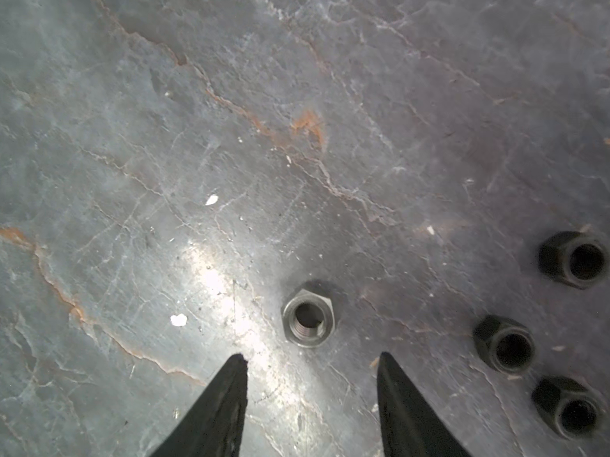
object width the silver nut at (x=308, y=320): 2.4 cm
Euclidean distance the silver nut at (x=308, y=320) to the black nut at (x=503, y=339): 9.0 cm
the silver nut at (x=308, y=320) distance to camera: 12.7 cm
